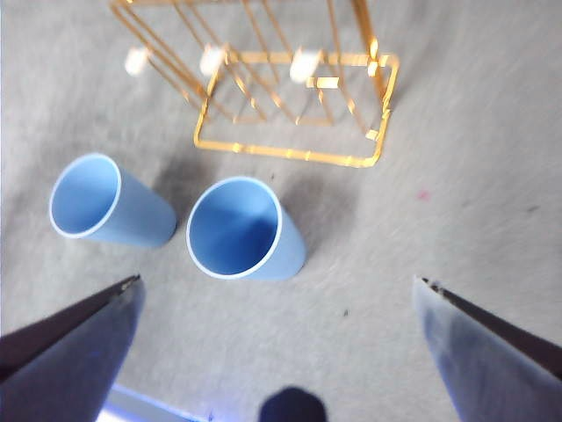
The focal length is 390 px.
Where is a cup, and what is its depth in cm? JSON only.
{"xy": [241, 233], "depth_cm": 38.7}
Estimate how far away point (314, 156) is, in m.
0.423
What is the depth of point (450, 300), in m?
0.115
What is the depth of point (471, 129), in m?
0.374
